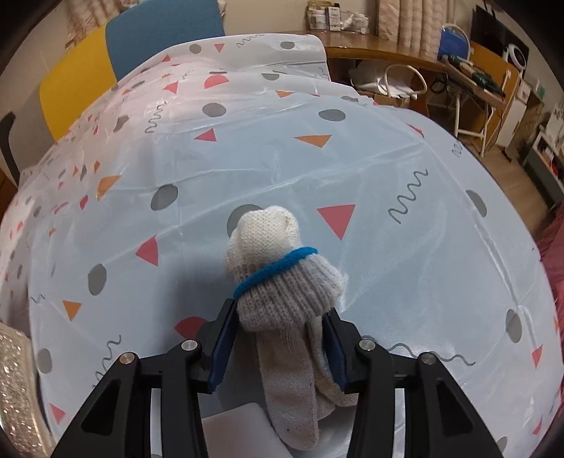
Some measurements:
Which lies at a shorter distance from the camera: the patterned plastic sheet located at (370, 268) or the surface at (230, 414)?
surface at (230, 414)
